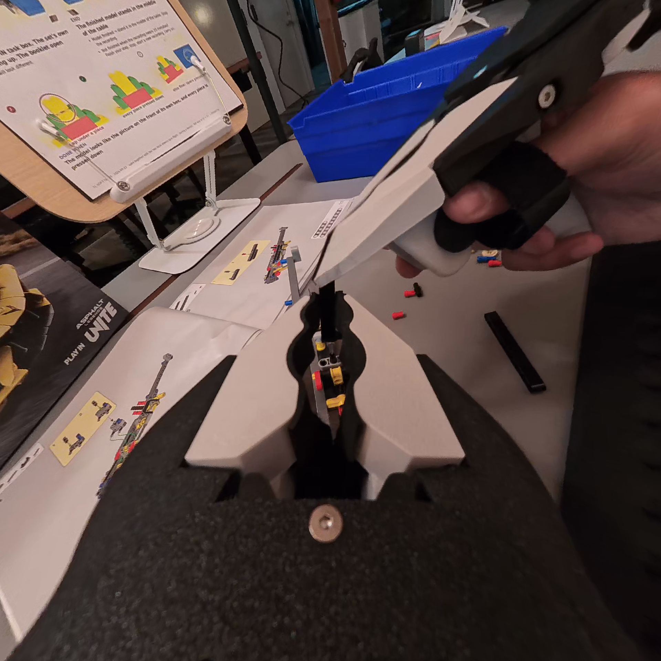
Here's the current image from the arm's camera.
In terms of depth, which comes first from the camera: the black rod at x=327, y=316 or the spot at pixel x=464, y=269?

black rod at x=327, y=316

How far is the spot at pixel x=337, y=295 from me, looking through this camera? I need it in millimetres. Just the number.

137

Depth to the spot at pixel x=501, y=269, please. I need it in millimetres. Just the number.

256

